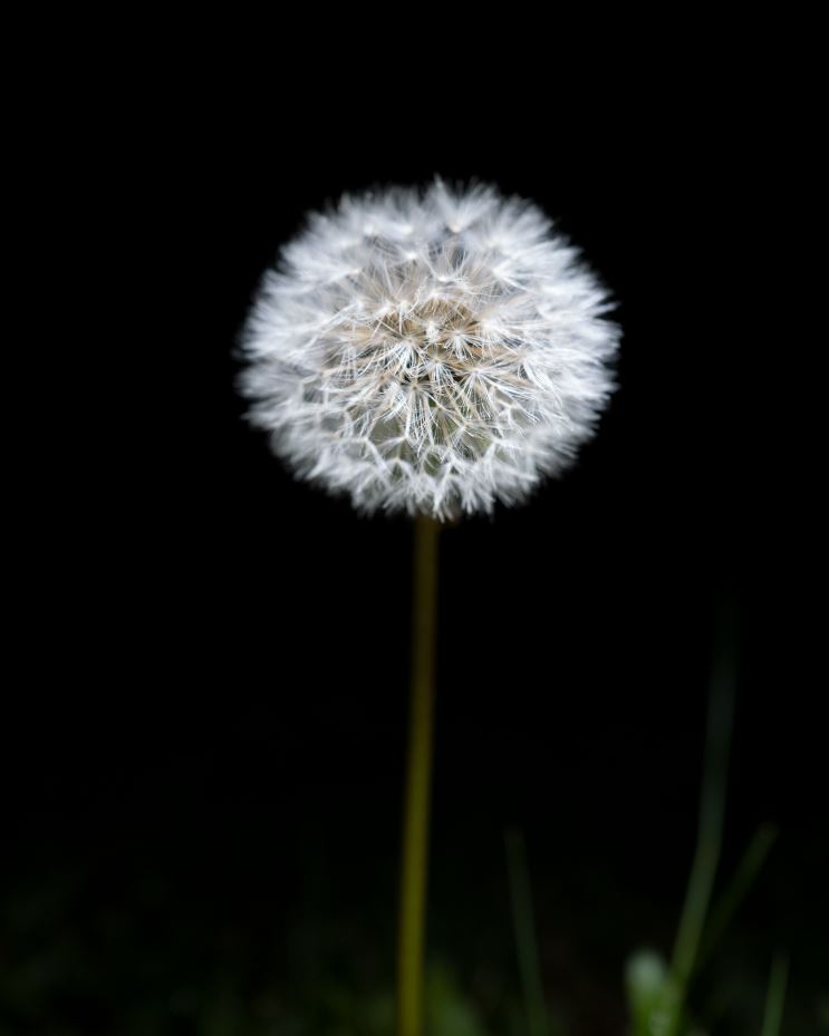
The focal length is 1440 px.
does the dandelion seed sit closer to the lens than the thin stalk at pixel [706, 823] does
Answer: Yes.
Quick one: depth of the surface at [214, 75]? Answer in a sentence.
Answer: I'd estimate 26.5 cm.
How far is the surface at [102, 166] from me, looking through this camera? Tell me briefly.
Answer: Estimated at 27.1 cm.
Range to the surface at [569, 368]? Tell me briefly.
Answer: 16.3 cm, roughly.
In three-dimensional space, how far apart are the dandelion seed at pixel [431, 350] and the surface at [569, 368]? Answer in a sentence.
Answer: My estimate is 1.6 cm.
what depth is the surface at [185, 669] at
Answer in a sentence.
Answer: It's about 27.7 cm away.
